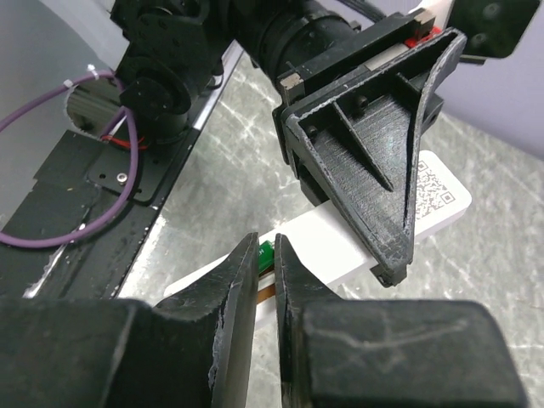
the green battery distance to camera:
0.147 meters
